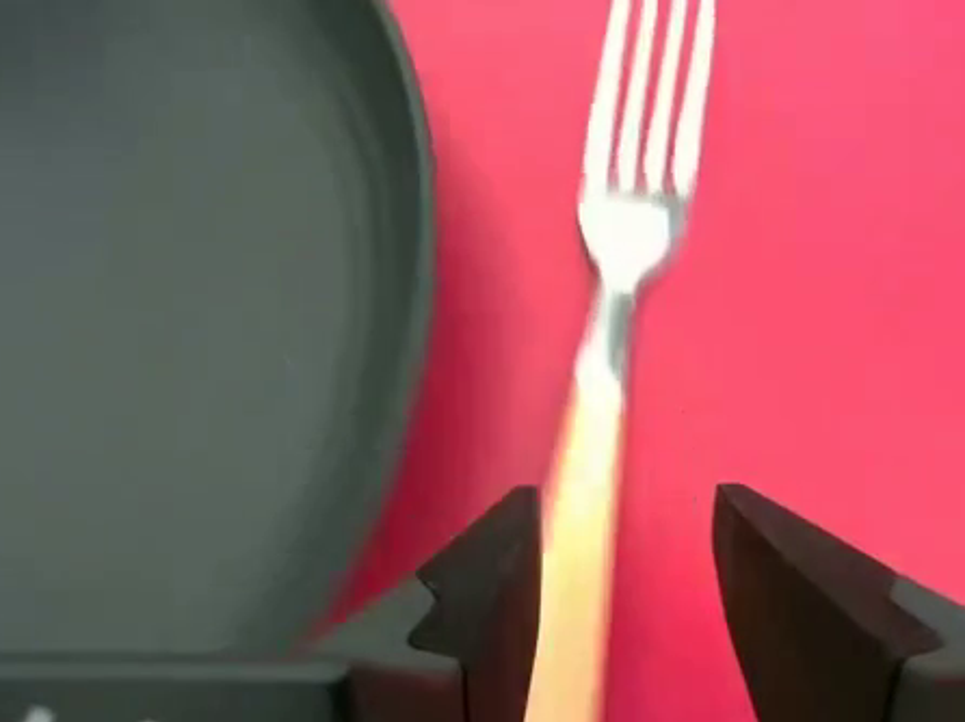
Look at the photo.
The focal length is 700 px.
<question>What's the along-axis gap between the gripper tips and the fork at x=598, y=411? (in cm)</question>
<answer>3.3cm</answer>
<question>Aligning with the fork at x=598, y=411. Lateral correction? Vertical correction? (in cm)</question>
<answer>left by 0.2cm / up by 0.3cm</answer>
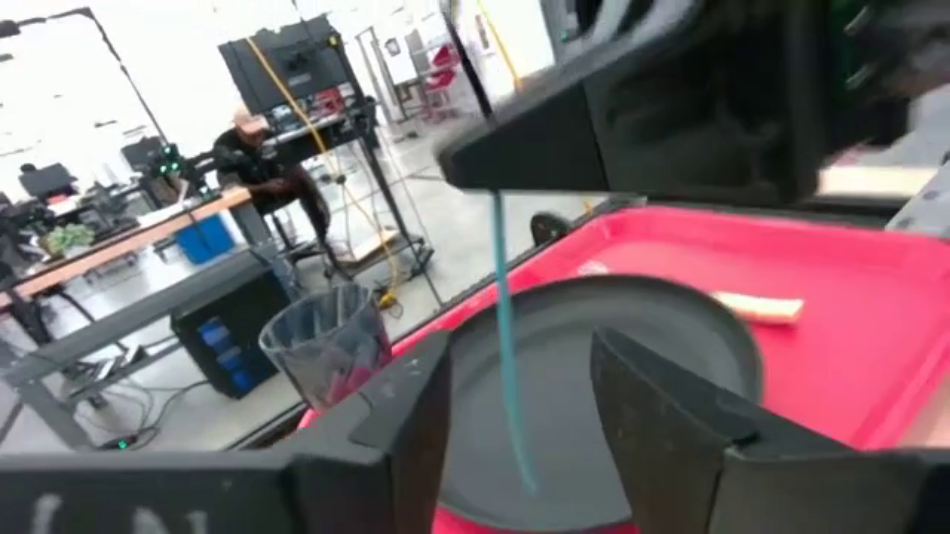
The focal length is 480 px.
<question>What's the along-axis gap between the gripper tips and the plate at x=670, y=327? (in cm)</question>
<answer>23.2cm</answer>
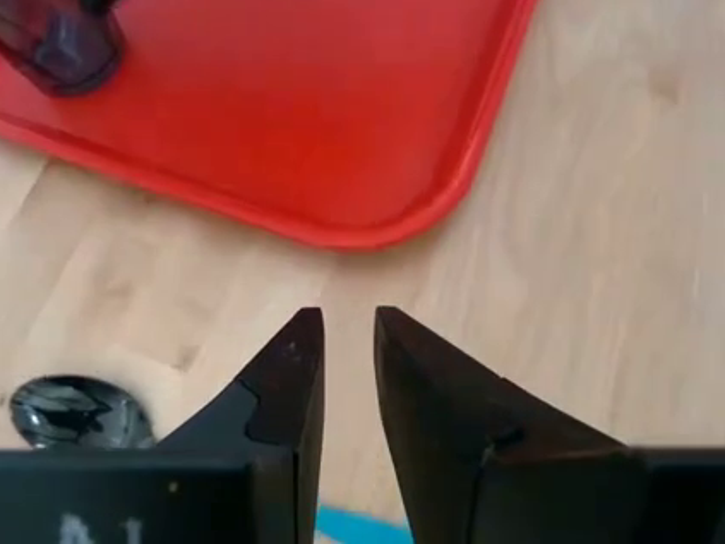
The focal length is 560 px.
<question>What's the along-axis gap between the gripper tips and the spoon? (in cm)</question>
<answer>11.3cm</answer>
